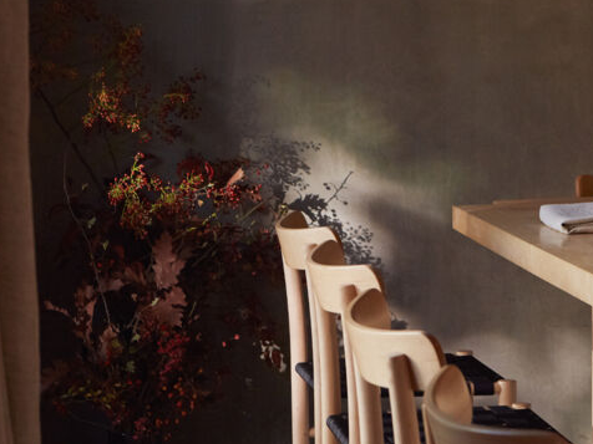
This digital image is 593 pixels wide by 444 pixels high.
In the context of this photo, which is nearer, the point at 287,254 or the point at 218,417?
the point at 287,254

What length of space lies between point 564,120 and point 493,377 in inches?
75.5

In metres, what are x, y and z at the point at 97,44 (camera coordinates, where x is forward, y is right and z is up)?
(3.96, -0.69, 0.62)

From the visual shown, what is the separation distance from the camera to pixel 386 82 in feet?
13.4

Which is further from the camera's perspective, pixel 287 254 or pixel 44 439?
pixel 44 439

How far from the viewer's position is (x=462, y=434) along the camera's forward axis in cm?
99

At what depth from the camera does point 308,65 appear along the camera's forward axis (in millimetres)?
4081

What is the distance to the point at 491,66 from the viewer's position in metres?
4.10

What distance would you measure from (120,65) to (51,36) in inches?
9.7

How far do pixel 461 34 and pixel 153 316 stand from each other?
1.52m

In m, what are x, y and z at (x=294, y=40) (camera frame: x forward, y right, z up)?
(4.07, -0.01, 0.65)

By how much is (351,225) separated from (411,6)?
0.82m

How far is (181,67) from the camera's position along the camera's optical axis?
4.06 meters

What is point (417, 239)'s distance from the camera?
4.15 metres

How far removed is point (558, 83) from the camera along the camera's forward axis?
13.5 feet

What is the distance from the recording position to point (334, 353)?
222cm

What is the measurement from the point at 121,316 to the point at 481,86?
5.02 ft

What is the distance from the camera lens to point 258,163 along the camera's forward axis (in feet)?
13.4

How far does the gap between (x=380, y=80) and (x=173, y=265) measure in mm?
1059

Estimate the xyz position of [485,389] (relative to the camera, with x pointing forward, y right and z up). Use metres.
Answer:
(2.37, 0.40, -0.35)
